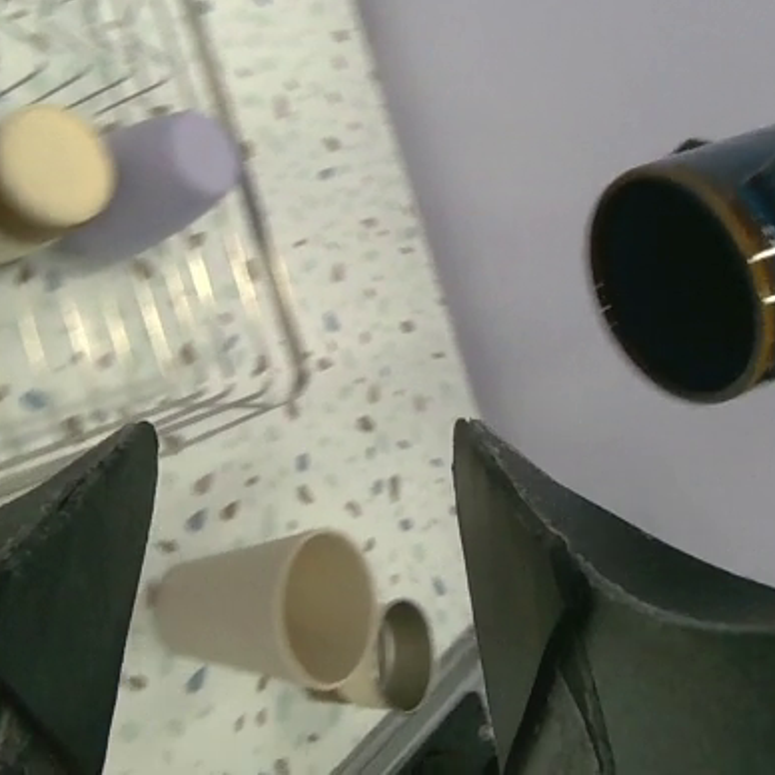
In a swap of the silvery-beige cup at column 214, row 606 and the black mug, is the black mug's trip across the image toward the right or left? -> left
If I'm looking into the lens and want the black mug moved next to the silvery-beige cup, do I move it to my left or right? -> right
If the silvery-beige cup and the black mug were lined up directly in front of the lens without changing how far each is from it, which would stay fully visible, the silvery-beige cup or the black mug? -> the black mug
